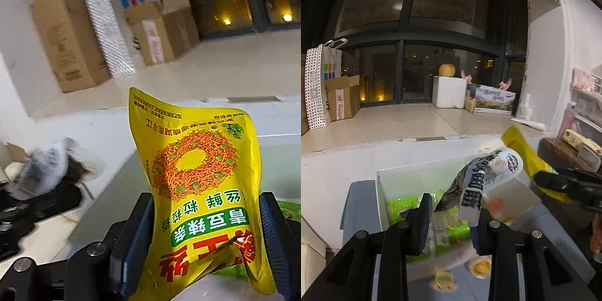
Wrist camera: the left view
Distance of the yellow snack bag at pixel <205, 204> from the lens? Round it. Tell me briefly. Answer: I'd say 11 cm.
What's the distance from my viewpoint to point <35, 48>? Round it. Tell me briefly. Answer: It's roughly 88 cm from the lens.
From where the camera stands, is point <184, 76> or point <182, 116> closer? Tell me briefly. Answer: Point <182, 116> is in front.
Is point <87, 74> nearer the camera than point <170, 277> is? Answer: no
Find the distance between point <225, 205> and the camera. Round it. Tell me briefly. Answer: It's 11 cm away.
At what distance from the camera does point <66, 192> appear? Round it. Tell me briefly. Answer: Close to 18 cm.
